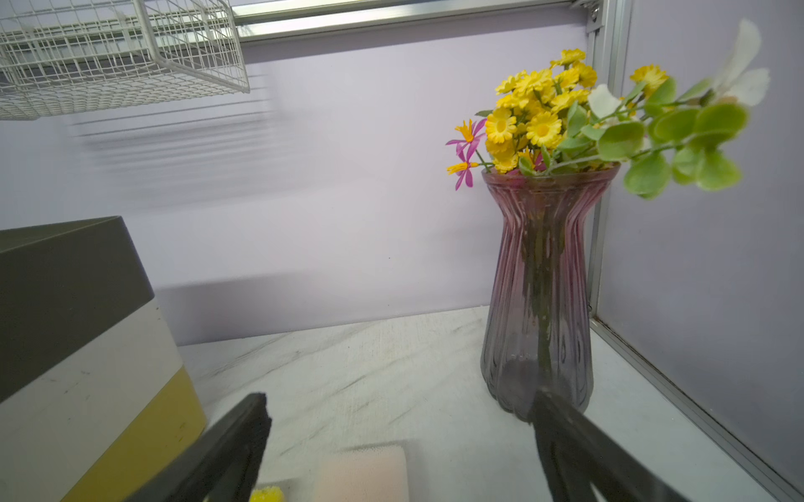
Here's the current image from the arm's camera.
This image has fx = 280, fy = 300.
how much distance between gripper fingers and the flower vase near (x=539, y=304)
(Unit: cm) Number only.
19.1

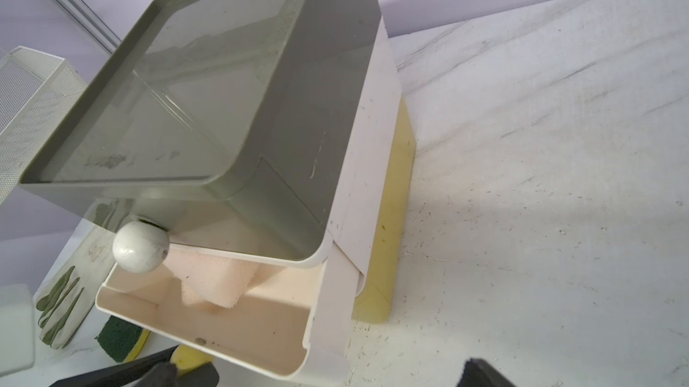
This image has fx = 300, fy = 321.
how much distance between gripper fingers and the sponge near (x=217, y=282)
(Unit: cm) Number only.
13.5

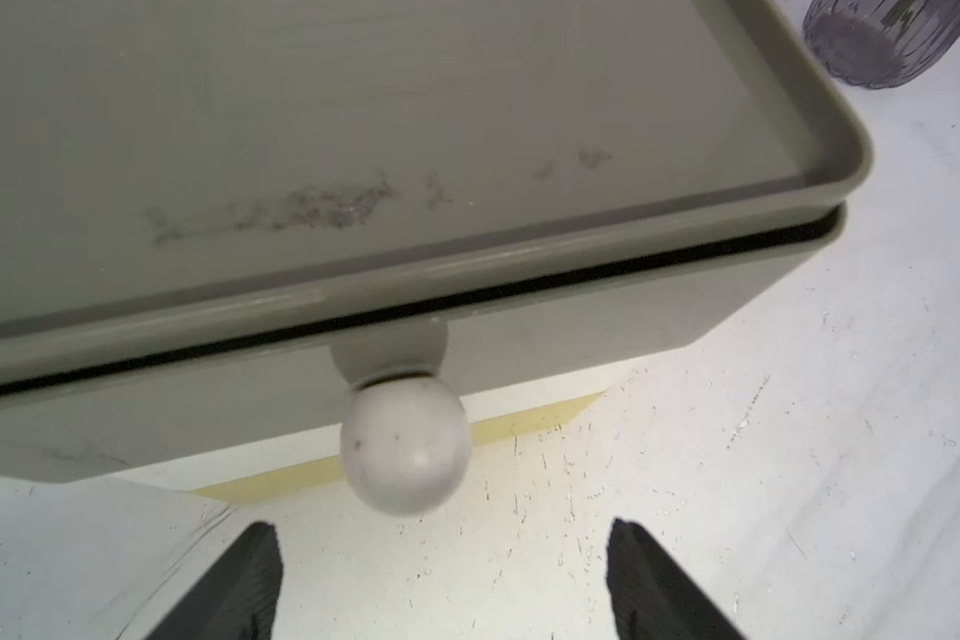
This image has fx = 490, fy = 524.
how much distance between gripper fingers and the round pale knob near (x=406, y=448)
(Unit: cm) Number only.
2.0

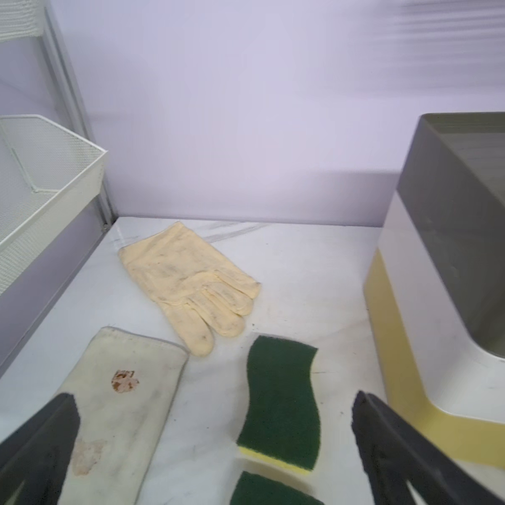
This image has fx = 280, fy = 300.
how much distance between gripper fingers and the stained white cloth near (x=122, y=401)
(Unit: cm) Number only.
25.7

